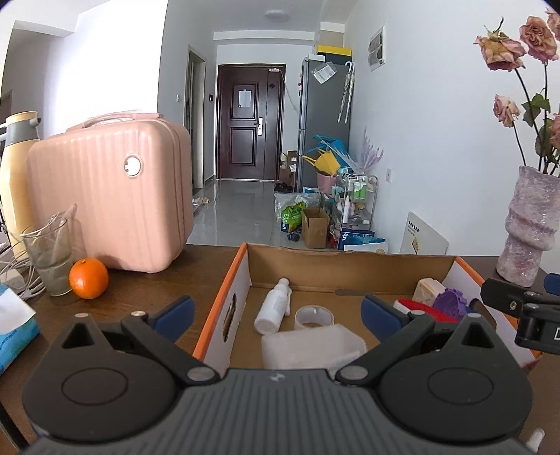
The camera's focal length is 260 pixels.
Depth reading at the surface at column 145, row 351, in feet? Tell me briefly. I'd estimate 0.2 ft.
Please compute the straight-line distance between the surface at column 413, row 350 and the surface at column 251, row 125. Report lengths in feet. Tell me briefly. Straight line: 15.3 ft.
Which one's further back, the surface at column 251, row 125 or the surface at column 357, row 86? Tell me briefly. The surface at column 251, row 125 is further away.
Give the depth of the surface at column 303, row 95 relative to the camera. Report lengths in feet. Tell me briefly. Roughly 8.4 ft from the viewpoint.
